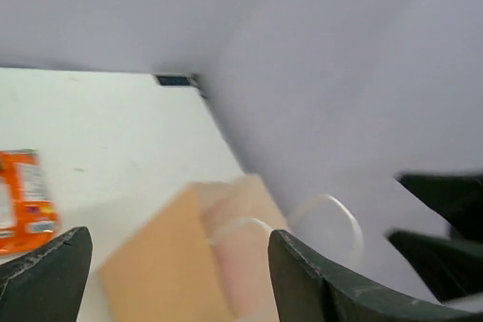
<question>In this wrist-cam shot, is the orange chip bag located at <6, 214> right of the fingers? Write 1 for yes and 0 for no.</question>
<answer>0</answer>
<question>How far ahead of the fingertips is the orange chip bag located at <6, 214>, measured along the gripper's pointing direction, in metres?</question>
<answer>0.208</answer>
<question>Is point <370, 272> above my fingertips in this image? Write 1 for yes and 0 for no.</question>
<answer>0</answer>
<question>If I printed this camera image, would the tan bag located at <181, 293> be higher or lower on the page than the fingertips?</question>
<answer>lower</answer>
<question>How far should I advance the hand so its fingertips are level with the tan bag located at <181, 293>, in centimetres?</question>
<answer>8.5</answer>
